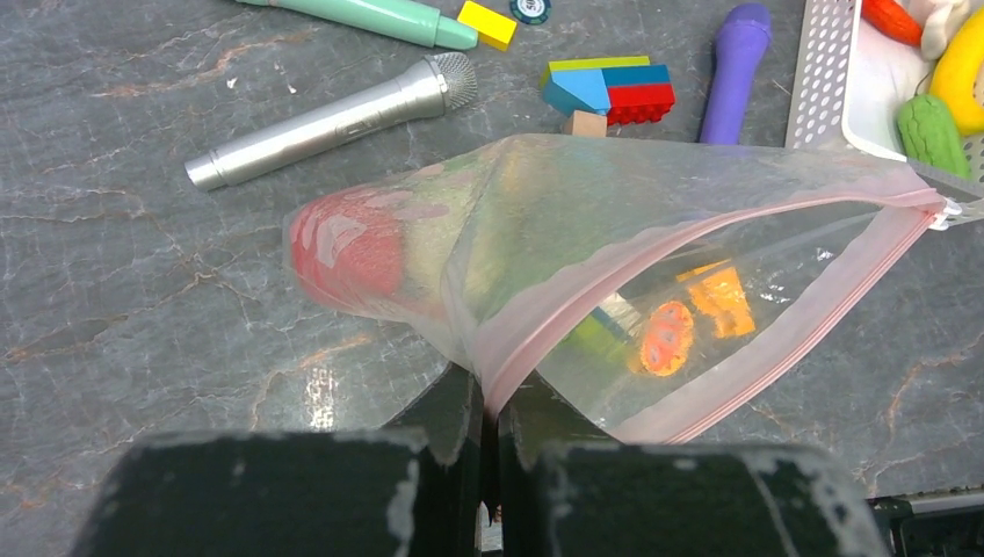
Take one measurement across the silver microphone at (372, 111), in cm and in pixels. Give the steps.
True size ≈ 23.0 cm
Opposite edges: (199, 187), (473, 68)
Apparent size = √((473 − 199)² + (187 − 68)²) = 299 px
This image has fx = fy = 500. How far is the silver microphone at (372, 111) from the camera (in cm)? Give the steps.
Distance from the camera = focal length × true size ÷ apparent size = 500 × 23.0 ÷ 299 = 38.5 cm
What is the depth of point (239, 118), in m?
0.404
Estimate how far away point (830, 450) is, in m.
0.445
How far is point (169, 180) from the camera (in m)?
0.385
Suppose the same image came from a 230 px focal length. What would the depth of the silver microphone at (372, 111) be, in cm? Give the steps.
Distance from the camera = focal length × true size ÷ apparent size = 230 × 23.0 ÷ 299 = 17.7 cm
